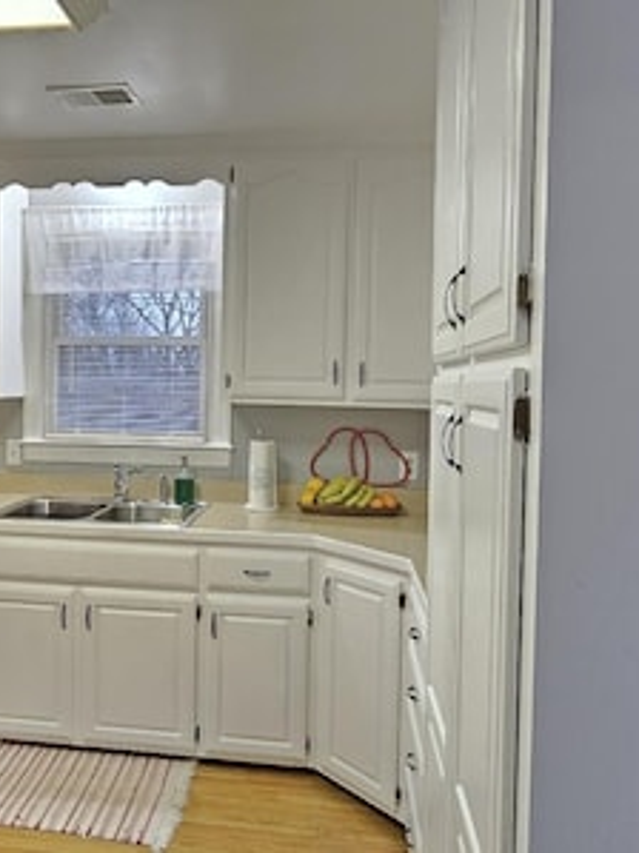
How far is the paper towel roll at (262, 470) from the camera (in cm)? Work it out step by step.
Edge pixels: (263, 438), (261, 512)
Real size ≈ 27.5 cm
Size in the image = √((263 − 261)² + (512 − 438)²) = 74 px
Focal length ≈ 900 px
Depth = focal length × real size / size in the image = 900 × 27.5 / 74 = 334.5 cm
